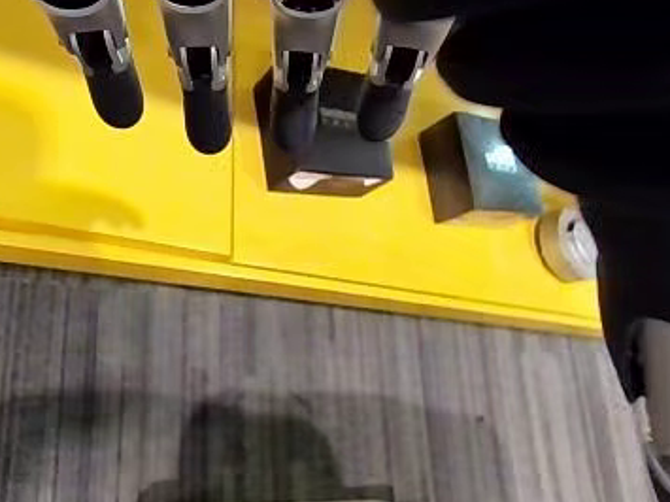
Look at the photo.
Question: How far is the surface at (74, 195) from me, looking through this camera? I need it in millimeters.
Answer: 419 mm.

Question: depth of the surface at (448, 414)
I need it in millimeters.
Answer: 854 mm.

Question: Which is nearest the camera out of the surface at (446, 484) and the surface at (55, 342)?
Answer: The surface at (55, 342).

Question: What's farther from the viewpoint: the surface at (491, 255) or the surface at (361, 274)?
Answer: The surface at (491, 255).

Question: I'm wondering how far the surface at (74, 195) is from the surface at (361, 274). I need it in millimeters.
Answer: 268 mm.

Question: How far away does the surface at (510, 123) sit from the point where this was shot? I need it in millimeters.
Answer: 80 mm.

